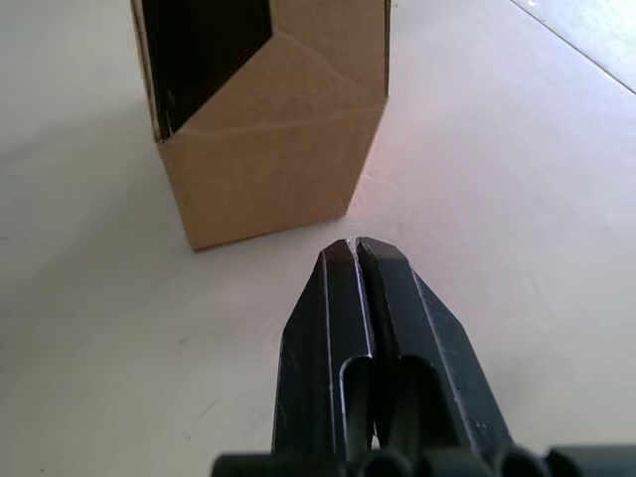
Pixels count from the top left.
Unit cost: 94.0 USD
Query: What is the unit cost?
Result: 94.0 USD
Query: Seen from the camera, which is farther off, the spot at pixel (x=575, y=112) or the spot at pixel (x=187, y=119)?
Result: spot at pixel (x=575, y=112)
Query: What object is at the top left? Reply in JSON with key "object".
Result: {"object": "cardboard box"}
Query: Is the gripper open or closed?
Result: The gripper is closed, with its fingertips together.
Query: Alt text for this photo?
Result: A black gripper points toward an open brown cardboard box on a pale surface.
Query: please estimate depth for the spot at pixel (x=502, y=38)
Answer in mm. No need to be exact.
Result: 219
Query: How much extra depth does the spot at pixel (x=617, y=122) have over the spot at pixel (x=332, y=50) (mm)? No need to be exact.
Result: 90
